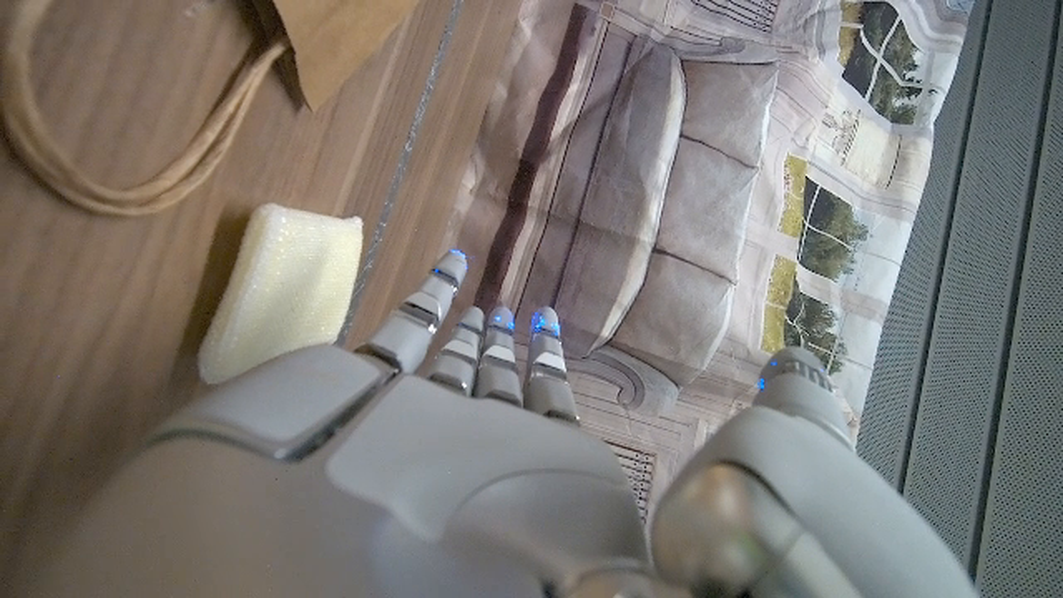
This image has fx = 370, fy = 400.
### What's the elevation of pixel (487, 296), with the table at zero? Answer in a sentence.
Pixel (487, 296) is 0.095 meters above the table.

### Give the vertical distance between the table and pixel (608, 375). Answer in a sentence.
Measured up from the table, pixel (608, 375) is at 0.315 meters.

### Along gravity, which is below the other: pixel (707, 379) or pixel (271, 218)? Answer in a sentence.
The one that's lower is pixel (271, 218).

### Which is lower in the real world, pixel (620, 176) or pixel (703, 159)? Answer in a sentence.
Of pixel (620, 176) and pixel (703, 159), pixel (620, 176) is lower.

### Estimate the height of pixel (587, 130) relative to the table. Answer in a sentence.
Measured up from the table, pixel (587, 130) is at 0.164 meters.

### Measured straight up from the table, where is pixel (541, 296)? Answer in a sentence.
Measured up from the table, pixel (541, 296) is at 0.170 meters.

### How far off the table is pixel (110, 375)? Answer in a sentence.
Measured up from the table, pixel (110, 375) is at 0.000 meters.

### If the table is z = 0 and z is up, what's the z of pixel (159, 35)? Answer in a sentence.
Pixel (159, 35) is 0.000 meters above the table.

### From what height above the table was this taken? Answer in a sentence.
The camera is 0.118 meters above the table.

